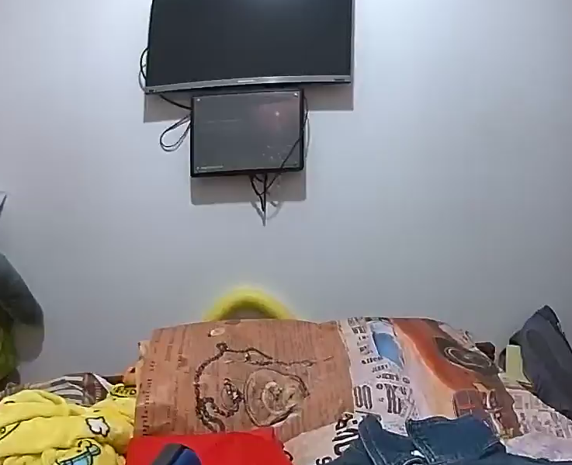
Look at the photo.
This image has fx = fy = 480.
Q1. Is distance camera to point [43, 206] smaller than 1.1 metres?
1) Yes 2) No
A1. 2)

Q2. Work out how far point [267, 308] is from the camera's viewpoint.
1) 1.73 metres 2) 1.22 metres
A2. 1)

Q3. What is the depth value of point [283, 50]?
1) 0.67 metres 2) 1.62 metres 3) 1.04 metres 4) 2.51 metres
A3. 2)

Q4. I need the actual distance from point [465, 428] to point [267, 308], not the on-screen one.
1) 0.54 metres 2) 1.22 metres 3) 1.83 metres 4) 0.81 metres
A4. 2)

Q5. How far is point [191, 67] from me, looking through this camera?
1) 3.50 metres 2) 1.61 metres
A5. 2)

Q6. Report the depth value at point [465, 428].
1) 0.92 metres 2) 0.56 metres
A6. 2)

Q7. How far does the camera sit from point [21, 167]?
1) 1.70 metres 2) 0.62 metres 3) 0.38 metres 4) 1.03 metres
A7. 1)

